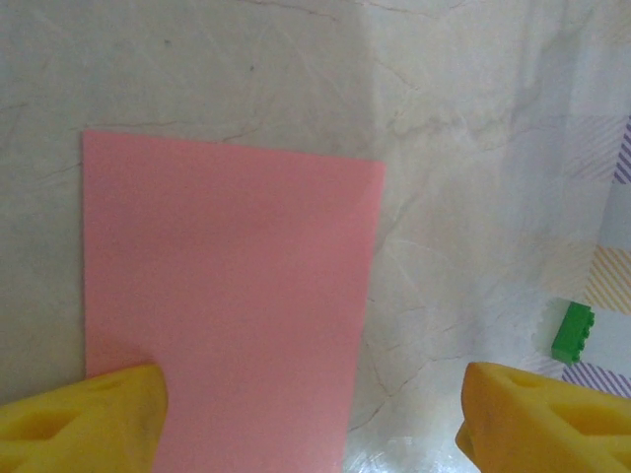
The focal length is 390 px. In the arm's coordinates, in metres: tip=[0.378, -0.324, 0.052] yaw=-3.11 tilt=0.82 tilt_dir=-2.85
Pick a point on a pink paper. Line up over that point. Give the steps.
Pink paper: pixel (227, 296)
Going straight down, the gripper lands at: (241, 341)
Error right in the image ≈ -0.005 m
Error up in the image ≈ 0.015 m
Image right, in the arm's axes = (cos(yaw), sin(yaw)) = (cos(-3.11), sin(-3.11)) = (-1.000, -0.032)
Image up, in the arm's axes = (-sin(yaw), cos(yaw)) = (0.032, -1.000)
Move = error right × image right + error up × image up = -0.005 × (-1.000, -0.032) + 0.015 × (0.032, -1.000) = (0.005, -0.015) m
New position = tip + move = (0.378, -0.324) + (0.005, -0.015) = (0.383, -0.339) m
Length of the move = √(0.005² + (-0.015)²) = 0.016 m
Lined up before moving (within 0.02 m)? 0.016 < 0.02, so yes
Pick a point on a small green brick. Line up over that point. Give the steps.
Small green brick: pixel (572, 332)
Going straight down, the gripper lands at: (241, 341)
Error right in the image ≈ 0.420 m
Error up in the image ≈ -0.159 m (measured parallel to the ground, though from here the point appears above the landing spot)
Image right, in the arm's axes = (cos(yaw), sin(yaw)) = (cos(-3.11), sin(-3.11)) = (-1.000, -0.032)
Image up, in the arm's axes = (-sin(yaw), cos(yaw)) = (0.032, -1.000)
Move = error right × image right + error up × image up = 0.420 × (-1.000, -0.032) + (-0.159) × (0.032, -1.000) = (-0.425, 0.146) m
New position = tip + move = (0.378, -0.324) + (-0.425, 0.146) = (-0.047, -0.178) m
Length of the move = √((-0.425)² + 0.146²) = 0.449 m
Lined up before moving (within 0.02 m)? 0.449 ≥ 0.02, so no
